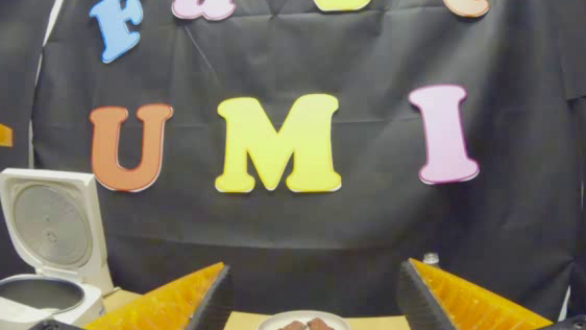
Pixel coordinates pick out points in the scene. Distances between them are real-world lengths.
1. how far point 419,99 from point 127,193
approx. 0.952 meters
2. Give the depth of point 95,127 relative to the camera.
approx. 1.010 meters
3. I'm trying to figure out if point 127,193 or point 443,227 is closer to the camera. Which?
point 443,227
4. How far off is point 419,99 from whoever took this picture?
approx. 0.888 meters
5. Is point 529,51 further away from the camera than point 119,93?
nope
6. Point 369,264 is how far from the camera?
approx. 0.872 meters
